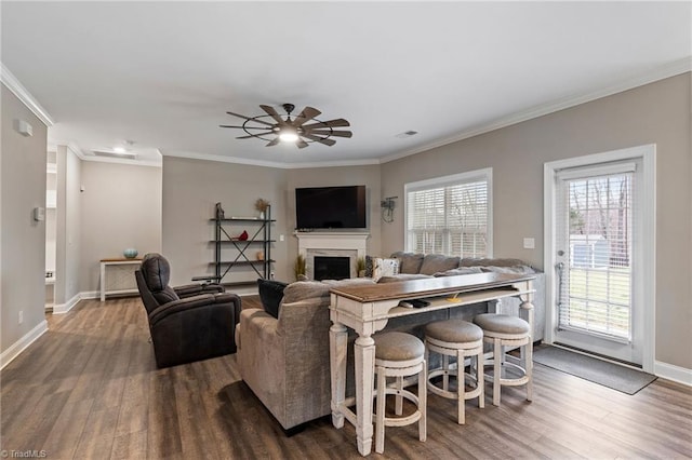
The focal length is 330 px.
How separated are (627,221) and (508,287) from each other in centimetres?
161

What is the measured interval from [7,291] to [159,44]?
9.39 feet

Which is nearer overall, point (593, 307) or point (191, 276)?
point (593, 307)

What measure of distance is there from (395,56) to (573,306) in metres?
3.19

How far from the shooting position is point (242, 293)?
647 cm

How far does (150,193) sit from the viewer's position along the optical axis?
6750 millimetres

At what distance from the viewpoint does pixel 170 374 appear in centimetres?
303

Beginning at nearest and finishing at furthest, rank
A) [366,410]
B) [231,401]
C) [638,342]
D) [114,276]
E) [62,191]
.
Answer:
1. [366,410]
2. [231,401]
3. [638,342]
4. [62,191]
5. [114,276]

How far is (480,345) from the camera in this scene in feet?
7.43

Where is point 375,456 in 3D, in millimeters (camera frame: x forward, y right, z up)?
(1895, 172, -1310)

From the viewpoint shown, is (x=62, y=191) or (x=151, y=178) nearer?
(x=62, y=191)

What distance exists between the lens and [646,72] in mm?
2953

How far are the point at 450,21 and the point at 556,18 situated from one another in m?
0.72

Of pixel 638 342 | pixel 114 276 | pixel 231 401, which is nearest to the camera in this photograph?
pixel 231 401

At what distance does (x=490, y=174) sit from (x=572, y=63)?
1.78 m

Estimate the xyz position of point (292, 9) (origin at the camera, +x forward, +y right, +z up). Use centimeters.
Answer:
(211, -35, 143)

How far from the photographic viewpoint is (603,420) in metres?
2.25

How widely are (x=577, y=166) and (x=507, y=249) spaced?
4.09ft

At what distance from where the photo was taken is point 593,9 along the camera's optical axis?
2141mm

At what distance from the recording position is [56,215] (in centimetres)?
513

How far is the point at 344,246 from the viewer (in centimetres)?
652

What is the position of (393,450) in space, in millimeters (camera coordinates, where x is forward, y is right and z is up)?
(1936, 278, -1306)

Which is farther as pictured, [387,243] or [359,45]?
[387,243]
